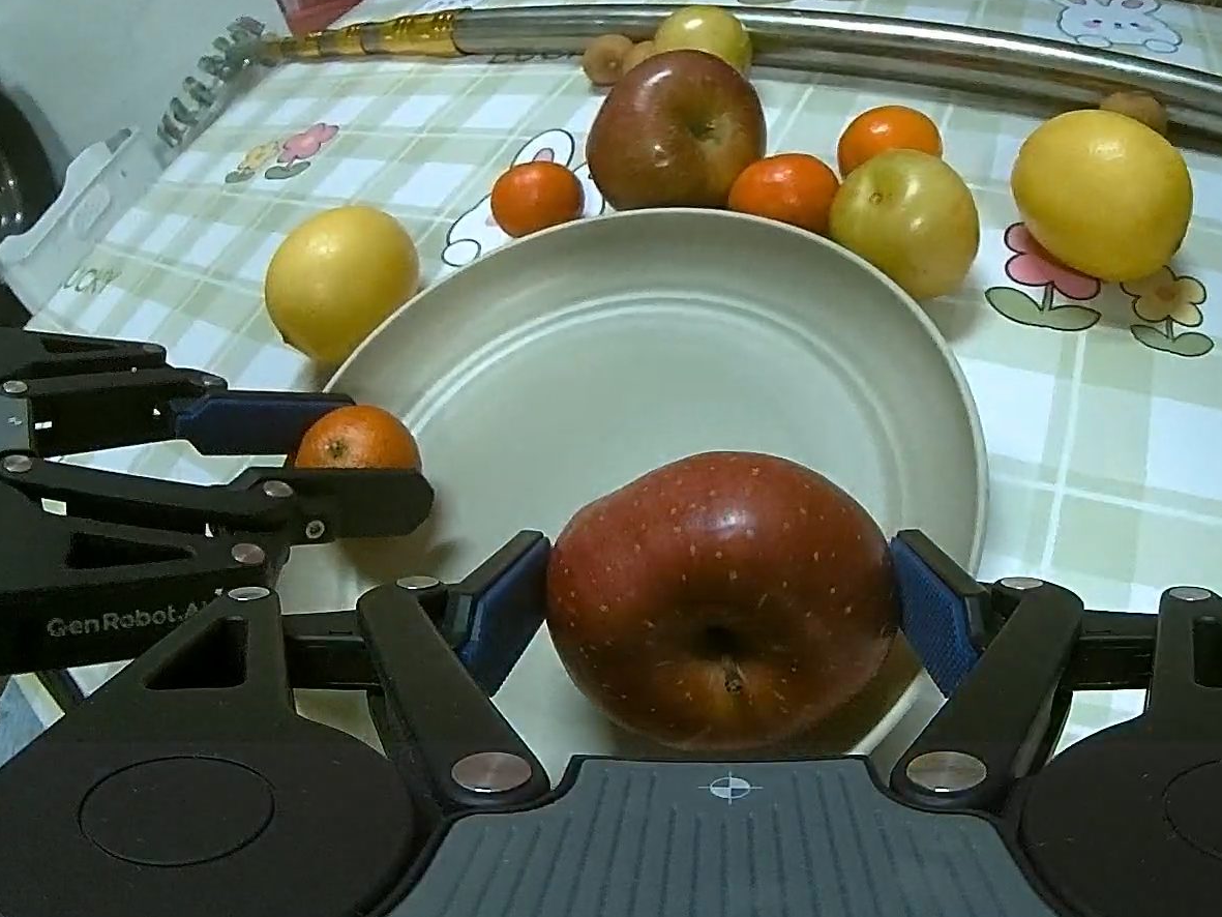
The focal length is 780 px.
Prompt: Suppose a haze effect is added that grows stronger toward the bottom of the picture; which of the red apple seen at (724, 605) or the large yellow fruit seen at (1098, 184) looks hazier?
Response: the red apple

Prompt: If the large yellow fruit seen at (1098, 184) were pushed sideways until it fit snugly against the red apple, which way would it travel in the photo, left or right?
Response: left

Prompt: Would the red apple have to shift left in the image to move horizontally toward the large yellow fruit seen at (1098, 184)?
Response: no

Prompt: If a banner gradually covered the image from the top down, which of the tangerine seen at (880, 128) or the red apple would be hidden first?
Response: the tangerine

